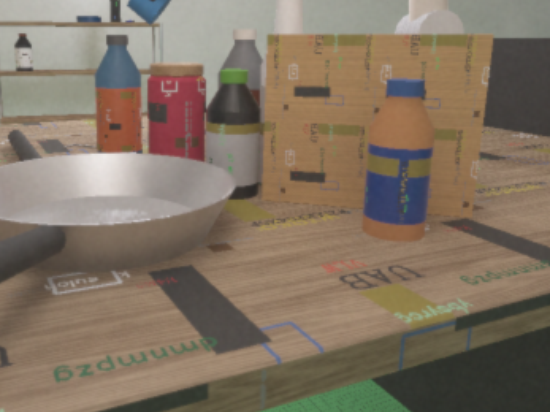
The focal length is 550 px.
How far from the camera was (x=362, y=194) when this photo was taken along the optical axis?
0.573 metres

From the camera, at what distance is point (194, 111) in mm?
662

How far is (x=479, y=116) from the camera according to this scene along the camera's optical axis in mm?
537

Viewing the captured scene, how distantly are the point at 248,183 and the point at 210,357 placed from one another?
0.305 meters

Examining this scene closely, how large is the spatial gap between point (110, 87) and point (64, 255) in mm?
377

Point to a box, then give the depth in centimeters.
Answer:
(346,97), 54.7 centimeters

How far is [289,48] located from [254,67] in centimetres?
13.1

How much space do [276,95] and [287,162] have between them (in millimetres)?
70

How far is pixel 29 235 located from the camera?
317 millimetres

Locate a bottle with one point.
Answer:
[118,100]

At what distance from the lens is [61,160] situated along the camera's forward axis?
0.553 m

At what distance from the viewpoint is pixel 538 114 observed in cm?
105.6

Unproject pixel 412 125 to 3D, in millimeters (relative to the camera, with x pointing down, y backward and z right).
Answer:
(-66, -466, 111)

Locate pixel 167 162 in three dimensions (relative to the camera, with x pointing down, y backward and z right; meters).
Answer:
(-0.046, -0.572, -0.114)

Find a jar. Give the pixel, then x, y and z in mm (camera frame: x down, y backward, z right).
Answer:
(176, 110), at (-116, -651, -119)

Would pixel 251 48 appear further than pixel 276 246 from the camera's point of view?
Yes

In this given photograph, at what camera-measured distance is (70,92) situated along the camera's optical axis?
2655mm

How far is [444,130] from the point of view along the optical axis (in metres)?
0.545
